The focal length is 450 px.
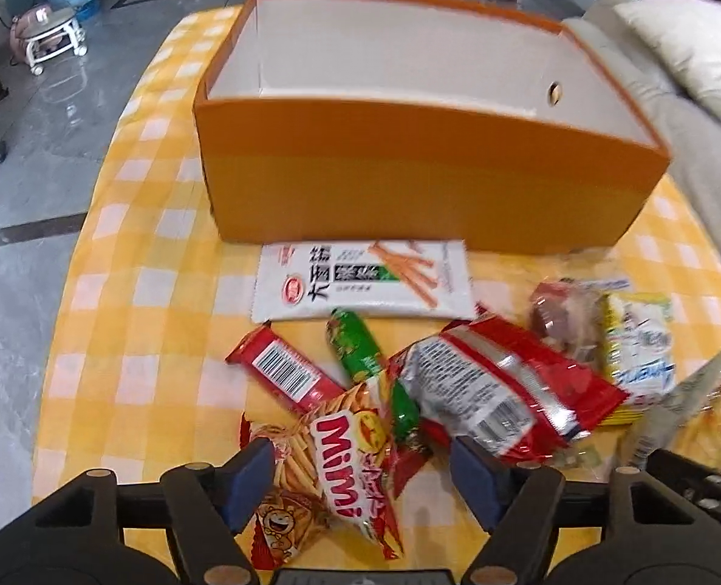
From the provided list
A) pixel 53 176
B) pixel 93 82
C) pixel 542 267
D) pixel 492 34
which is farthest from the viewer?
pixel 93 82

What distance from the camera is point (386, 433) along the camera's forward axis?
18.3 cm

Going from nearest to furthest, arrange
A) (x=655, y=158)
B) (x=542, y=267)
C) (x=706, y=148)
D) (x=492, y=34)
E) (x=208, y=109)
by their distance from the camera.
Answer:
1. (x=208, y=109)
2. (x=655, y=158)
3. (x=542, y=267)
4. (x=492, y=34)
5. (x=706, y=148)

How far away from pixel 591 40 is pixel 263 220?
2.748ft

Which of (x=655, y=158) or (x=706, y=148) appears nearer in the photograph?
(x=655, y=158)

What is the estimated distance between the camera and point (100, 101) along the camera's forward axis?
1.142m

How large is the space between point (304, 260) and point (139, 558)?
242mm

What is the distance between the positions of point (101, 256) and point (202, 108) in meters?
0.146

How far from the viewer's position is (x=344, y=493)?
162 mm

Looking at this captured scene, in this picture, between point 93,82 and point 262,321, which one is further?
point 93,82

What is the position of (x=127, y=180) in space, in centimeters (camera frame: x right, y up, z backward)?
(-19.2, 9.7, -33.5)

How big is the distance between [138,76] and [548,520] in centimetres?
156.8

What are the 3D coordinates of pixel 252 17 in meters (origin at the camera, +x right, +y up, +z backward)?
(-0.089, 0.233, -0.322)

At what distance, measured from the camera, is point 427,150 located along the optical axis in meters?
0.241

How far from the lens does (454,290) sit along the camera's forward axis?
0.923 feet

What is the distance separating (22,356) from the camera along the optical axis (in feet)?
2.145

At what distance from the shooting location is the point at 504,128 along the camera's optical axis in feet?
0.744

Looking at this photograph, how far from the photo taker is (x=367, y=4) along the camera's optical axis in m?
0.330

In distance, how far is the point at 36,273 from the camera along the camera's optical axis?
76.0cm

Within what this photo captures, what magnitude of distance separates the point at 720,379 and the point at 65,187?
1.197 meters

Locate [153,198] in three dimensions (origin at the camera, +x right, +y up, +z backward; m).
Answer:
(-0.160, 0.077, -0.324)

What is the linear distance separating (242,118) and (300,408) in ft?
0.509

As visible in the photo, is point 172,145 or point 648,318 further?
point 172,145
